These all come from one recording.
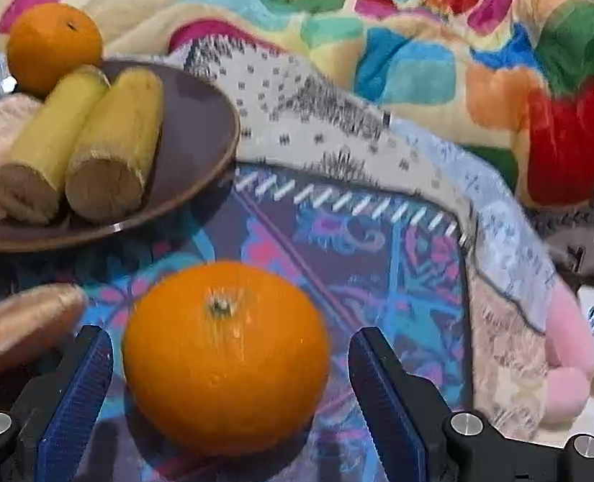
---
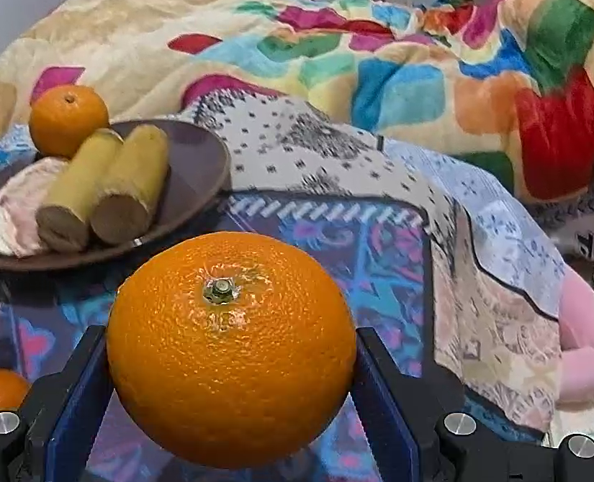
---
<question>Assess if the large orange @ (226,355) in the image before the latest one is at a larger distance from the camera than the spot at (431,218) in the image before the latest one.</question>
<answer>no</answer>
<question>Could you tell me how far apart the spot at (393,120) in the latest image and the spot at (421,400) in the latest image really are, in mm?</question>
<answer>459 mm</answer>
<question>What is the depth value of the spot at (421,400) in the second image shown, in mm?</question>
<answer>87 mm</answer>
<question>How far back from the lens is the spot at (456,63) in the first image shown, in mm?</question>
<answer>482 mm</answer>
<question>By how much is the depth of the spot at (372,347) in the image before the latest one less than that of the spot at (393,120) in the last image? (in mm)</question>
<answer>397 mm</answer>
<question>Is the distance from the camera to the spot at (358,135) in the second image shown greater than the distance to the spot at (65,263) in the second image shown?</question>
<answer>yes</answer>
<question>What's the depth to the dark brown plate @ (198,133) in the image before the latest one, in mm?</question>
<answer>229 mm</answer>
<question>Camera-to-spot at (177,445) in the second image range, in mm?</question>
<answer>90 mm</answer>
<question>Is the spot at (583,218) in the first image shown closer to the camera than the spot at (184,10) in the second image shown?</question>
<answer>yes</answer>
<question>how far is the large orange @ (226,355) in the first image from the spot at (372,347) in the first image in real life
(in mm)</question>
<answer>37 mm</answer>
